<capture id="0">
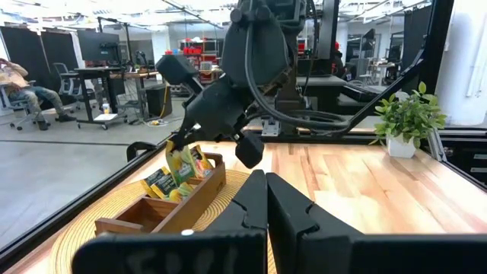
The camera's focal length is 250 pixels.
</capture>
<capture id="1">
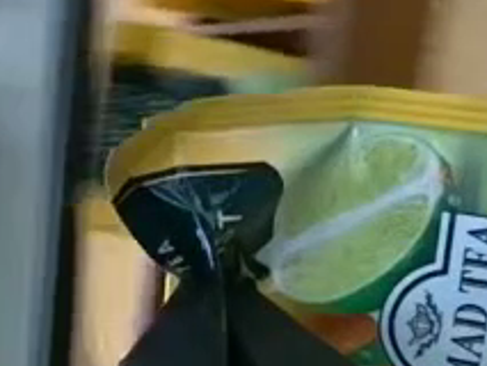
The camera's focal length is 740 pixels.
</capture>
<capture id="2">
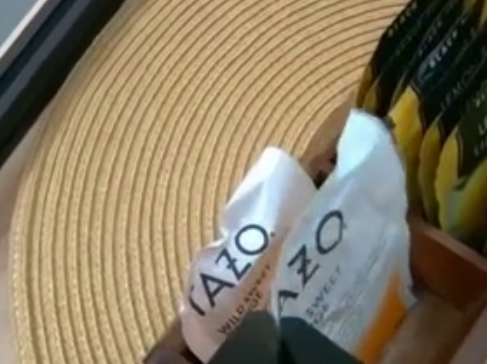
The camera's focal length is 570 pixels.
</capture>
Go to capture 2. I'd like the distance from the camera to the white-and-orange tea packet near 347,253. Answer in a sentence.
From where the picture was taken, the white-and-orange tea packet near 347,253 is about 13.2 centimetres away.
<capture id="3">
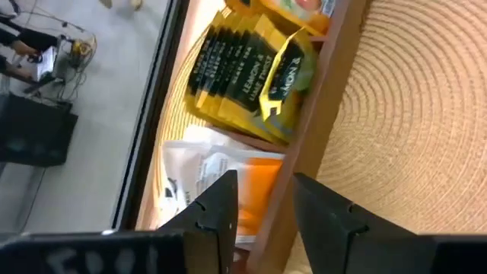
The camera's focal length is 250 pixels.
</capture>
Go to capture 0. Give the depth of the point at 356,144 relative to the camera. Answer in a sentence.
The photo places the point at 356,144 at a depth of 69.4 centimetres.
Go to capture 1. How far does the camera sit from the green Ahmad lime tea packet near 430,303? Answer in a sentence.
The camera depth at the green Ahmad lime tea packet near 430,303 is 11.0 centimetres.
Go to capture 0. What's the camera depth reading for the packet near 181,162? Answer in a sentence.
In camera coordinates, the packet near 181,162 has a depth of 39.9 centimetres.
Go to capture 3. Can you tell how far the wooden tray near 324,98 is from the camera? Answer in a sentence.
Looking through the camera, the wooden tray near 324,98 is about 16.5 centimetres away.
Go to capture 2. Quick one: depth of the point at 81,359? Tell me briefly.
The depth of the point at 81,359 is 21.1 centimetres.
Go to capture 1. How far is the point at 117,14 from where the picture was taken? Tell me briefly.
The point at 117,14 is at a depth of 25.4 centimetres.
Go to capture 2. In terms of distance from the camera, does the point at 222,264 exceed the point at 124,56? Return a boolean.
False
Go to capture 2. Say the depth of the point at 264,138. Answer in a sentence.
Relative to the camera, the point at 264,138 sits at a depth of 24.2 centimetres.
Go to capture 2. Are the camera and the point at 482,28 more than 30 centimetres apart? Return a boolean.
False
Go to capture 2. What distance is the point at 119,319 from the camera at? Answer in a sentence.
The distance from the camera to the point at 119,319 comes out to 21.4 centimetres.
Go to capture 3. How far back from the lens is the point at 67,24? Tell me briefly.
The point at 67,24 is at a depth of 263.1 centimetres.
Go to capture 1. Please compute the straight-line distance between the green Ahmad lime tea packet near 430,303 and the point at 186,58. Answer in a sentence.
Measured in 3D, the distance from the green Ahmad lime tea packet near 430,303 to the point at 186,58 is 14.8 centimetres.
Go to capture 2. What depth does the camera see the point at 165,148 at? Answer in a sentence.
The distance from the camera to the point at 165,148 is 24.3 centimetres.
